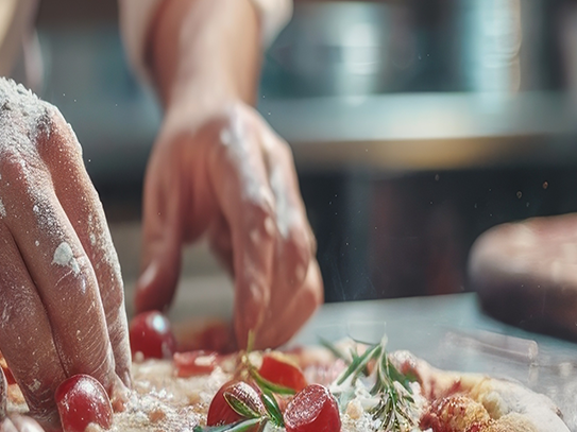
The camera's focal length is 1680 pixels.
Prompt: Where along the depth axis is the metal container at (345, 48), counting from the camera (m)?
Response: 1.73 m

